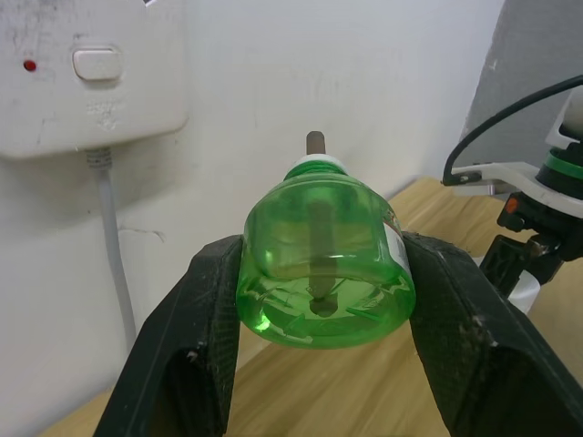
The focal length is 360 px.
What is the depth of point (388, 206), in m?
0.10
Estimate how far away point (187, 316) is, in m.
0.06
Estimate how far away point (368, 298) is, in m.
0.08
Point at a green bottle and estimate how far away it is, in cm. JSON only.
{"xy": [323, 269], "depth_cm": 7.6}
